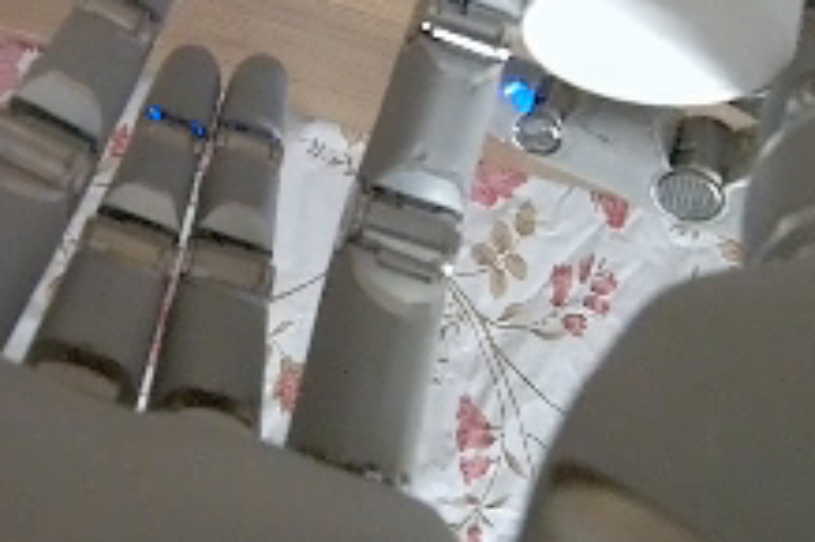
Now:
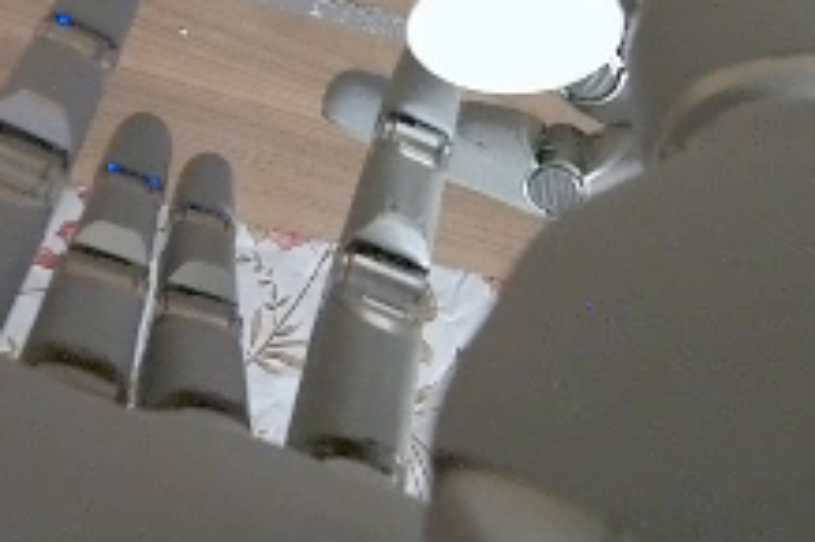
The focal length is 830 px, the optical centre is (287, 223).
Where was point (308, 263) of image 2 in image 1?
hidden
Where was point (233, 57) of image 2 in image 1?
out of view
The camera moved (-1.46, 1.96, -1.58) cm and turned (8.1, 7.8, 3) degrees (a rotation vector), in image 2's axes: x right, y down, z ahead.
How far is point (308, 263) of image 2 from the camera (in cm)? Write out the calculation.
Same point in image 1: hidden, so can't triangulate
Depth by eye: about 63.0 cm
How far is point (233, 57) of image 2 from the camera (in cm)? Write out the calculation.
Same point in image 1: out of view, so can't triangulate
Depth by eye: about 42.1 cm
